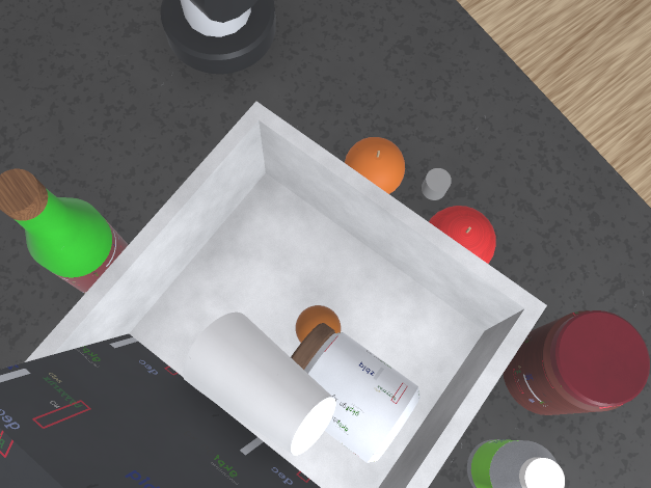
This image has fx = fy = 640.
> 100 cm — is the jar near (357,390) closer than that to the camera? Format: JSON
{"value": true}
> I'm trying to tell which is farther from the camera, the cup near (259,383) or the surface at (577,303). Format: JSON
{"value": "surface at (577,303)"}
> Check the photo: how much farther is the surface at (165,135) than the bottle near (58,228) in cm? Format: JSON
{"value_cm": 22.2}
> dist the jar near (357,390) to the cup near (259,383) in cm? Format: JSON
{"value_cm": 8.6}
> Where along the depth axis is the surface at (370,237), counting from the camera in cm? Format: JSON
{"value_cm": 61.8}
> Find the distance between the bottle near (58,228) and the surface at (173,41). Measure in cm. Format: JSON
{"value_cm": 30.0}
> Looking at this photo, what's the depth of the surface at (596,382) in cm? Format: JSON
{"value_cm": 48.8}
